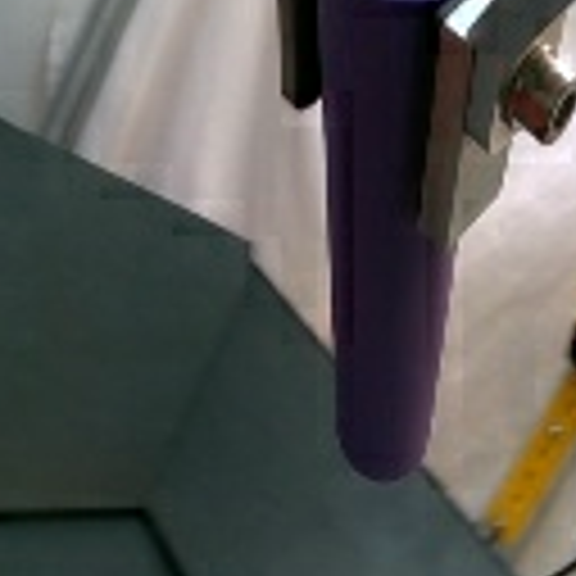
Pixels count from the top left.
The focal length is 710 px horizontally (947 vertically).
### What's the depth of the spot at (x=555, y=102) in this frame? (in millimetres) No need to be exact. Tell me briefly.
Somewhere near 103 millimetres.

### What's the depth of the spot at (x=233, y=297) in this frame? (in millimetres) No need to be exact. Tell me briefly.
Somewhere near 713 millimetres.

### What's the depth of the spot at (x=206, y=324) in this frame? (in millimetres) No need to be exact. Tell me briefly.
Somewhere near 677 millimetres.

